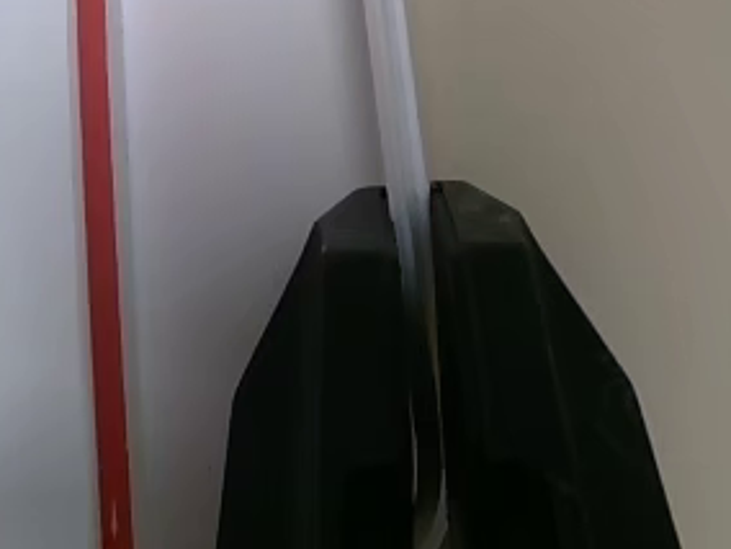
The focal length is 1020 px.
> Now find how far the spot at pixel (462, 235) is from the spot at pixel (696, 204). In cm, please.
2.9 cm.
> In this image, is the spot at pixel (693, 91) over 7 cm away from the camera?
Yes.
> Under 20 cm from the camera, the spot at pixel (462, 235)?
Yes.
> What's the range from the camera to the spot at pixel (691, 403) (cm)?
10.8 cm.
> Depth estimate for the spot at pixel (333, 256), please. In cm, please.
9.9 cm.
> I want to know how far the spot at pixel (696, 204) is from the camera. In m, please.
0.112 m.
